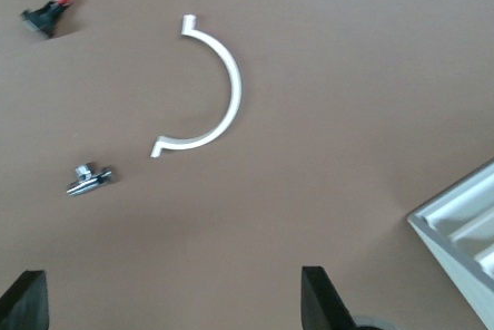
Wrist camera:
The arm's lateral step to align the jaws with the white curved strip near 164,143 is 4 cm left.
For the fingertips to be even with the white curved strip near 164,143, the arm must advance 43 cm.
